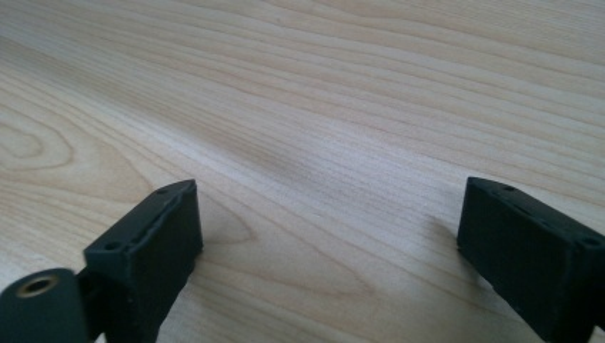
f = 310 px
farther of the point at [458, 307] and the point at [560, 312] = point at [458, 307]
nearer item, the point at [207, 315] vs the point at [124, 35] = point at [207, 315]
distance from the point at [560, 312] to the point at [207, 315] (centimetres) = 8.5
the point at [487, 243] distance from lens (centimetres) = 7.7
